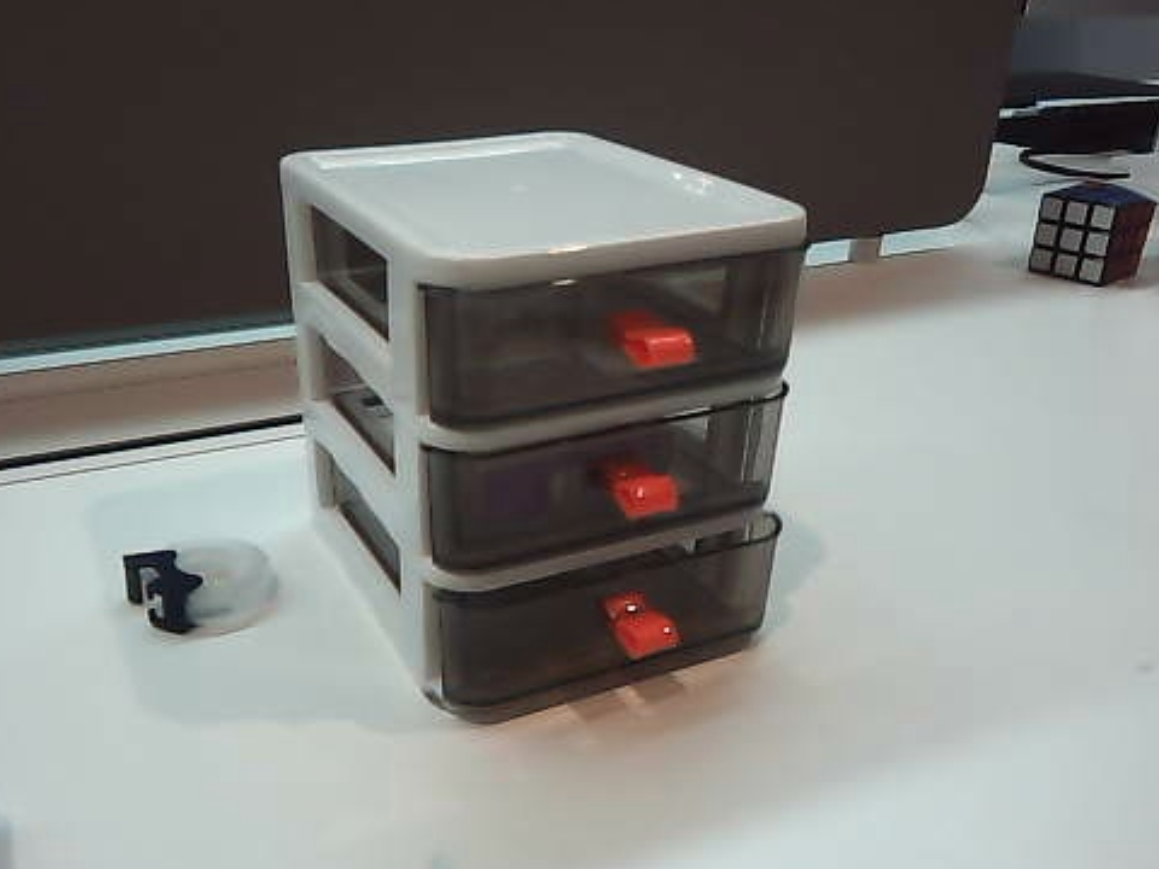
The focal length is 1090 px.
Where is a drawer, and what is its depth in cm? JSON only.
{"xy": [515, 505], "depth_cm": 34.1}
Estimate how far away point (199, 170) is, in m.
0.619
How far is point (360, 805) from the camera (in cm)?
33.5
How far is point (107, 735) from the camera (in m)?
0.364
